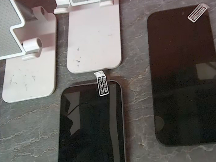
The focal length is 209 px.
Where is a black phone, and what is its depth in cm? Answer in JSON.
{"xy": [189, 76], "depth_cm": 22.1}
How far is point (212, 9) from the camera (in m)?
0.251
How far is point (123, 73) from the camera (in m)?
0.242
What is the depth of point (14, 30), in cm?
21.1
